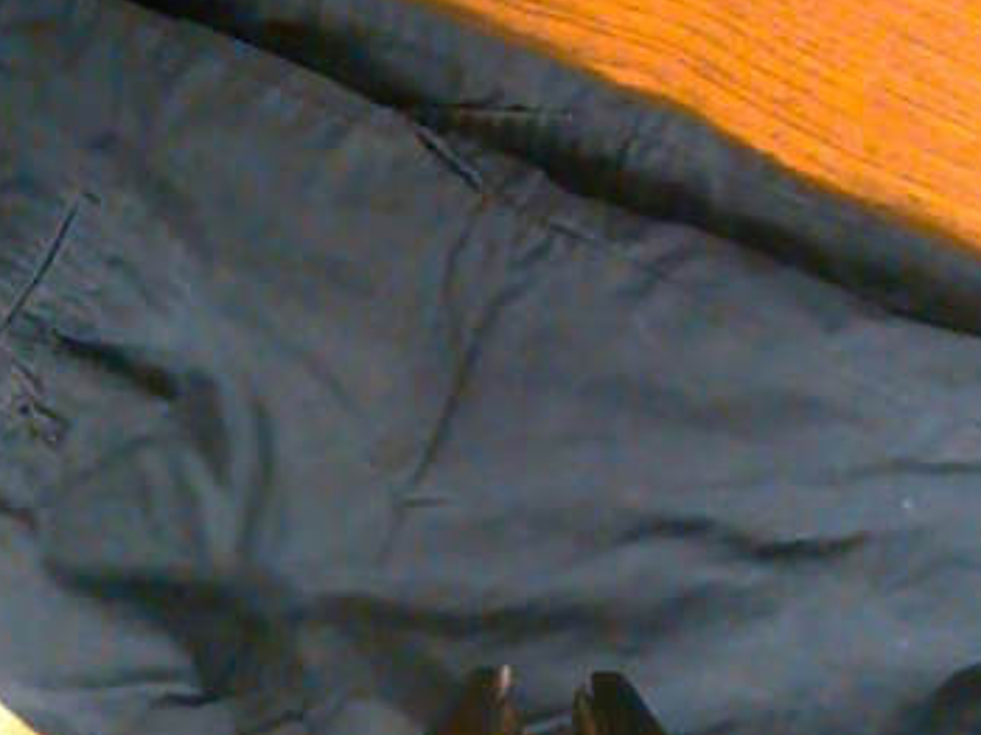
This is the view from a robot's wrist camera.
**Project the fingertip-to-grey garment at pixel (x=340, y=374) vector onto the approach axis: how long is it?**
about 19.6 centimeters

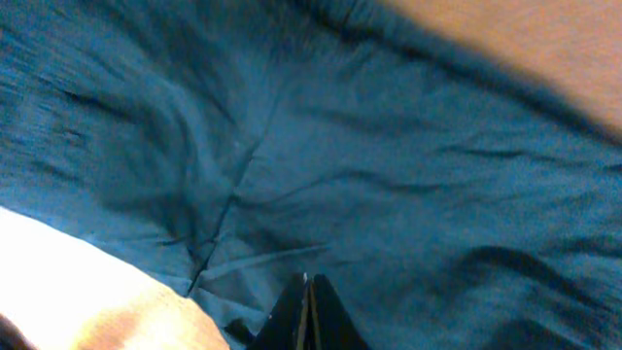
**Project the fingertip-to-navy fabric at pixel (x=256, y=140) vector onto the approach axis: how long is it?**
about 18.0 centimeters

